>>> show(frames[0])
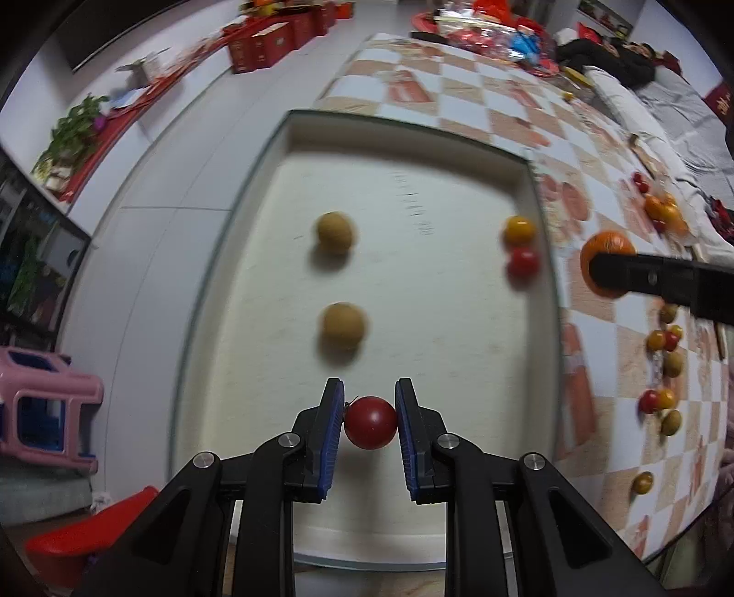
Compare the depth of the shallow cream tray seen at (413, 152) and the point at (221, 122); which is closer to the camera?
Should be the shallow cream tray seen at (413, 152).

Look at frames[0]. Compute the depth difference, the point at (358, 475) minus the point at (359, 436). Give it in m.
Roughly 0.032 meters farther from the camera.

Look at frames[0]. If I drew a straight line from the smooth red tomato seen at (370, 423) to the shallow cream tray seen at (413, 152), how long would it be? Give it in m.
That's roughly 0.211 meters.

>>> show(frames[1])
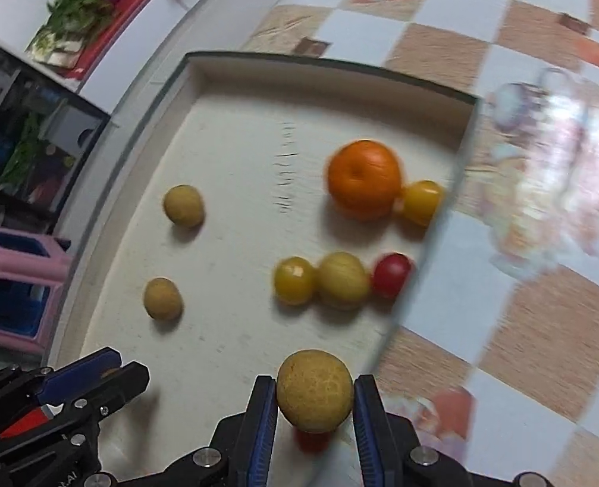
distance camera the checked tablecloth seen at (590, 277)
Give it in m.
Close to 0.140 meters.

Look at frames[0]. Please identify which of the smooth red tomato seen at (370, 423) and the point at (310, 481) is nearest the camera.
The nearer one is the point at (310, 481).

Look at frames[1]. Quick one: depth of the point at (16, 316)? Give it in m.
The depth is 0.978 meters.

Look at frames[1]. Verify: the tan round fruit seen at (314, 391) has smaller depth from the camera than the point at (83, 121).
Yes.

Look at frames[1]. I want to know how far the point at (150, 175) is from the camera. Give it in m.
Approximately 0.261 meters.

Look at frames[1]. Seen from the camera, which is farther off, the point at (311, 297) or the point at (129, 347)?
The point at (129, 347), it's more distant.

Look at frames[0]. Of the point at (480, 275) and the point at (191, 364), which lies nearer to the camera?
The point at (191, 364) is the nearer one.

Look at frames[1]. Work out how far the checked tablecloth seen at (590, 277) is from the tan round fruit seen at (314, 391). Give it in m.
Best guess: 0.148 meters.

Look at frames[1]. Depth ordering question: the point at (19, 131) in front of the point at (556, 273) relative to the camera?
No.

